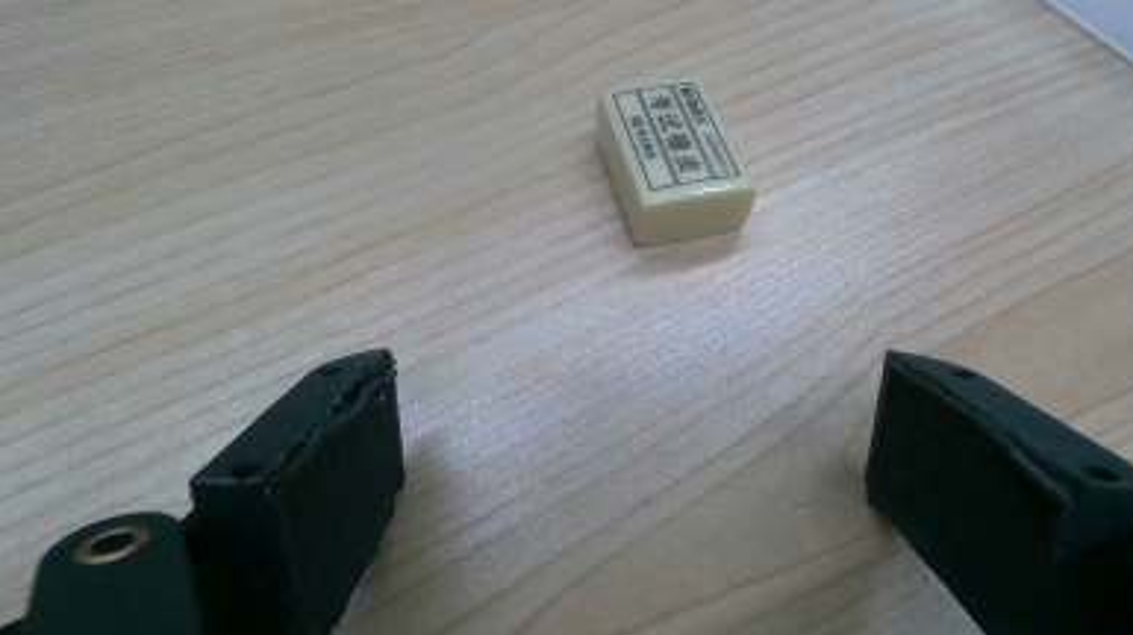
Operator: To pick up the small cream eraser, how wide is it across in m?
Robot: 0.024
